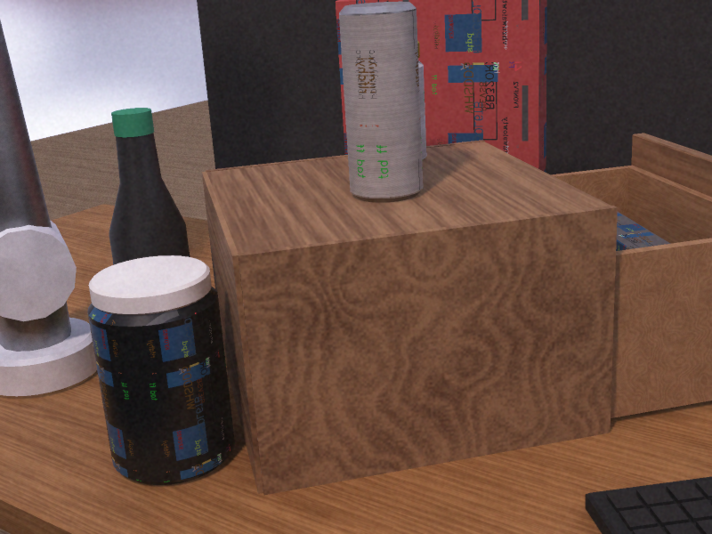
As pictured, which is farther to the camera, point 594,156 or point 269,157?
point 269,157

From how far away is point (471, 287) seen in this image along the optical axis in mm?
603

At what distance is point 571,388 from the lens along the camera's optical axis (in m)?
0.645

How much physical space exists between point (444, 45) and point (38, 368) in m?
0.460

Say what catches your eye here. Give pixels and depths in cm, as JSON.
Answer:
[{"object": "can", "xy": [382, 100], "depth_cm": 63.0}]

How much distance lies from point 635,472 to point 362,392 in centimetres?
18.8

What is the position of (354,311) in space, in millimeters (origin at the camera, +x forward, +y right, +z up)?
(589, -1, -28)

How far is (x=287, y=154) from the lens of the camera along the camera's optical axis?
1475 mm

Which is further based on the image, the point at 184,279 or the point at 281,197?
the point at 281,197

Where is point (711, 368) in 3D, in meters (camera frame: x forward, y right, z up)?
(0.680, 0.260, -0.075)

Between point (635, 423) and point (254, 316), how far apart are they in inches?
11.64

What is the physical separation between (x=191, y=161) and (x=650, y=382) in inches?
169.97

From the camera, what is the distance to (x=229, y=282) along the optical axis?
0.625 metres

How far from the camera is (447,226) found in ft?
1.949

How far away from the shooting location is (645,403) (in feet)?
2.219

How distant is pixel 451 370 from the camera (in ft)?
2.030

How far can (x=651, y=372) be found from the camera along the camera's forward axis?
0.669 m

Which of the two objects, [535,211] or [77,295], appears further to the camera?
[77,295]
